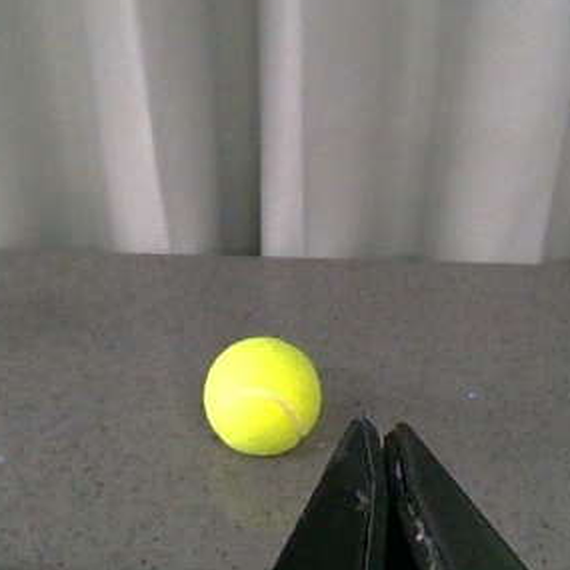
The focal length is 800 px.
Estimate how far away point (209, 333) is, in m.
0.575
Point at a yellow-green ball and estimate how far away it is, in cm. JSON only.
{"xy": [263, 395], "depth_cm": 43.5}
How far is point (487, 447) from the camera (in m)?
0.480
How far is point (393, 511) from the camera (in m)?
0.084
